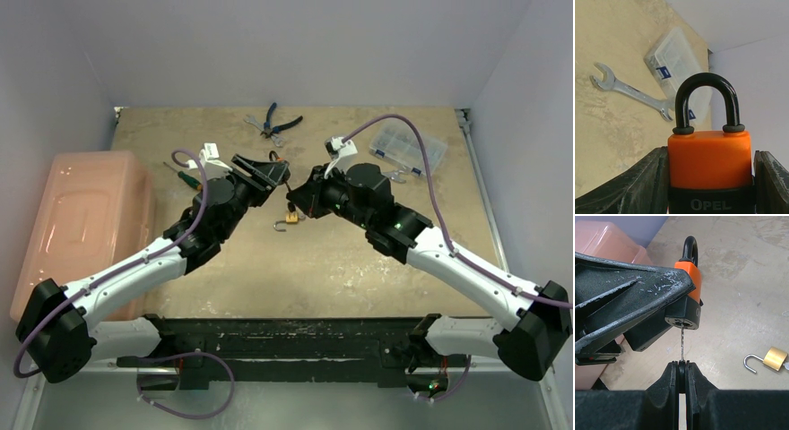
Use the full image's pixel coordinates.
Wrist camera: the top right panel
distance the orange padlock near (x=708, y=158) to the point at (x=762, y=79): 73.7 cm
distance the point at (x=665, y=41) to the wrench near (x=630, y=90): 15.0 cm
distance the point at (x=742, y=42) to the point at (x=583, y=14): 54.5 cm
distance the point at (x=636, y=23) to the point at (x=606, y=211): 55.4 cm
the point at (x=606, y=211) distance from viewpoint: 7.1 cm
